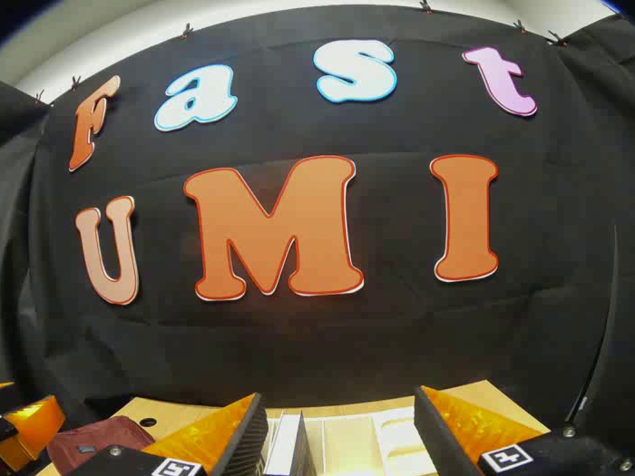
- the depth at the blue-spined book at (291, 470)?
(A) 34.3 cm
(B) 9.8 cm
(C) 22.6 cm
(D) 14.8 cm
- (C) 22.6 cm
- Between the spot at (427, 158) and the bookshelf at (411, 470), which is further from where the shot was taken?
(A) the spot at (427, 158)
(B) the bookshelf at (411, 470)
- (A) the spot at (427, 158)
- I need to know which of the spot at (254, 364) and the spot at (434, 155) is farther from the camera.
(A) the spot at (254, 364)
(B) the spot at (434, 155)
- (A) the spot at (254, 364)
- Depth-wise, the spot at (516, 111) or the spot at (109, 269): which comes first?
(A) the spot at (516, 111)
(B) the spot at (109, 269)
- (A) the spot at (516, 111)
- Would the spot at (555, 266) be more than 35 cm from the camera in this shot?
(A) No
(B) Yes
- (B) Yes
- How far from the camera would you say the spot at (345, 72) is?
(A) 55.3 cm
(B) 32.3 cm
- (A) 55.3 cm
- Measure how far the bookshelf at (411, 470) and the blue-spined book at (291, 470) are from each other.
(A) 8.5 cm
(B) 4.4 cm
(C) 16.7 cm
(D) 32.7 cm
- (C) 16.7 cm
